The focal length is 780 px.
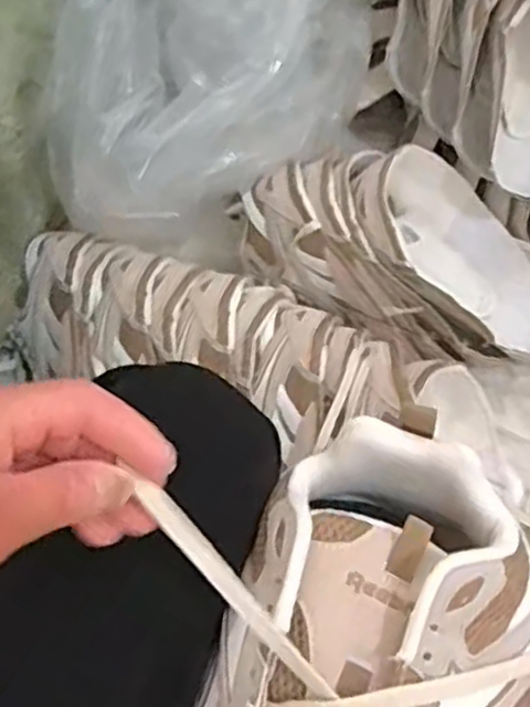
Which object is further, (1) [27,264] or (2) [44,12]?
(1) [27,264]

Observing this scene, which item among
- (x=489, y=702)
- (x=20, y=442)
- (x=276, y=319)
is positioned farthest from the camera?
(x=276, y=319)

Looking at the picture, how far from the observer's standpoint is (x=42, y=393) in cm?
25.4

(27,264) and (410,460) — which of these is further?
(27,264)

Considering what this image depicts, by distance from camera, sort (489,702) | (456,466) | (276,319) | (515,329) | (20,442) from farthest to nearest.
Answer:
(515,329)
(276,319)
(456,466)
(489,702)
(20,442)

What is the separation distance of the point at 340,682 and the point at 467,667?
4.8 cm

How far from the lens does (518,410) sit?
0.738m

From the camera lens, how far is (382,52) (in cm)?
75.9

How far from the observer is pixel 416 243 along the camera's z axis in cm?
76.4

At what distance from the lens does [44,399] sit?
25.5 cm

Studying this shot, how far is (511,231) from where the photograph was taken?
77.6 centimetres

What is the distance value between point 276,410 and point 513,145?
0.336 metres

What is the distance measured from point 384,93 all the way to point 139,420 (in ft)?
1.962

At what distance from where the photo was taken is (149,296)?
64.2 cm

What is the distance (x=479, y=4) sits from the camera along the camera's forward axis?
684 mm

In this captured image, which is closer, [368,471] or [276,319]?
[368,471]

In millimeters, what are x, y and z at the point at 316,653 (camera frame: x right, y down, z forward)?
(20, 114, 301)

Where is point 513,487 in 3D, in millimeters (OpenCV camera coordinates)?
(225, 121, 709)

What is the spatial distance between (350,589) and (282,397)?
0.320 m

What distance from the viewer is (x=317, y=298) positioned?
0.735 meters

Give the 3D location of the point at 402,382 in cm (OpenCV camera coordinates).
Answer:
(10.7, 2.3, 61.2)

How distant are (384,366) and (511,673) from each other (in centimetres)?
33.2

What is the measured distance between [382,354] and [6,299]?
0.293m
